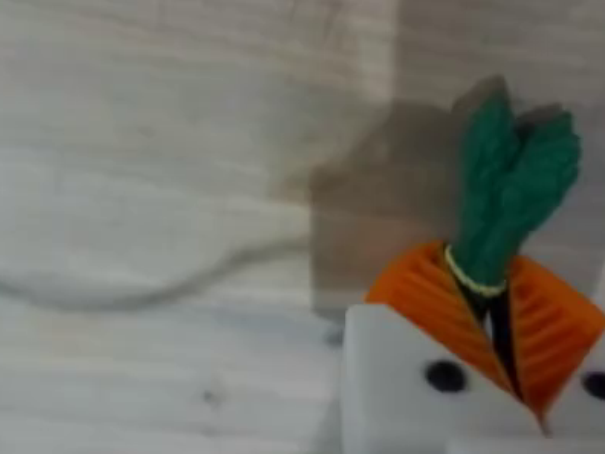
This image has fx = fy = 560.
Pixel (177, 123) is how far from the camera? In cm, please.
roughly 17.0 cm
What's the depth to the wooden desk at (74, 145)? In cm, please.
roughly 17.5 cm
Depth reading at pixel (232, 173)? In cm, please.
roughly 17.9 cm
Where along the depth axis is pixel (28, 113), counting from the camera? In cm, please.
roughly 16.9 cm
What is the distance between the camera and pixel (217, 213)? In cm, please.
roughly 18.8 cm
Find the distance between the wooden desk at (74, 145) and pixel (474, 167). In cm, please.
roughly 12.1 cm
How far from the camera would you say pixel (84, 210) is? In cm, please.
roughly 18.9 cm
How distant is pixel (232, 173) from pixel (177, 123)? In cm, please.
roughly 2.3 cm
